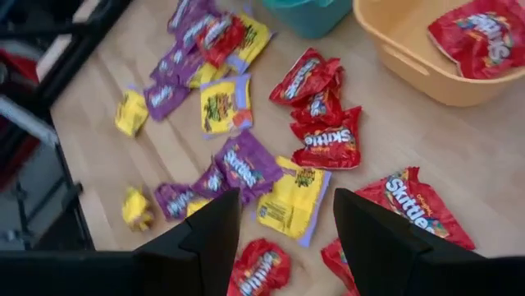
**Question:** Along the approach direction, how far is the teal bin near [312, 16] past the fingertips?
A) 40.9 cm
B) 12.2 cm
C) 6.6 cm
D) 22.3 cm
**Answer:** D

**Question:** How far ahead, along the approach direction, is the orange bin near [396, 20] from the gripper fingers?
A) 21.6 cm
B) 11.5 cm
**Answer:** A

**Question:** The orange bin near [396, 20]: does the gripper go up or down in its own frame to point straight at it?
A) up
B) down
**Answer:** A

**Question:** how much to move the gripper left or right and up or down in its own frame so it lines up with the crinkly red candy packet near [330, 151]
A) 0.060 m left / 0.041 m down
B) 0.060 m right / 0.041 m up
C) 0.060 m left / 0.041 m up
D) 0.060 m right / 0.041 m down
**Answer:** D

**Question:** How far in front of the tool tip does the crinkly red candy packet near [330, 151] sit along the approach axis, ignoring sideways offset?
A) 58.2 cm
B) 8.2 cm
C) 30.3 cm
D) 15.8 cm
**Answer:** D

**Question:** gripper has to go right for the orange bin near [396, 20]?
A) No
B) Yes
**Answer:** B

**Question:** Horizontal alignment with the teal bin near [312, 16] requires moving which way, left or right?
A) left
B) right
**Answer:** B

